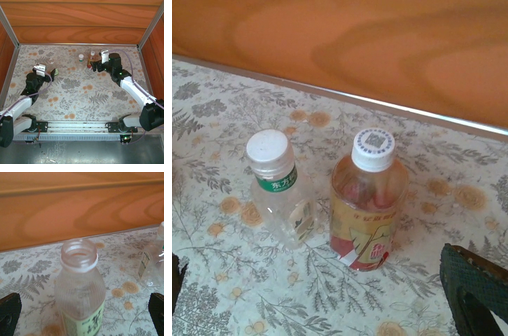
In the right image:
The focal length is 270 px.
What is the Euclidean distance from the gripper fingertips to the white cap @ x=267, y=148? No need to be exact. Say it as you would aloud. one hundred forty-six millimetres
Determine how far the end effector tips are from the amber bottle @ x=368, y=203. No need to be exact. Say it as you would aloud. one hundred twenty-four millimetres
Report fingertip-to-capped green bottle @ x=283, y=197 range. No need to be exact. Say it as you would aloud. one hundred sixty-eight millimetres
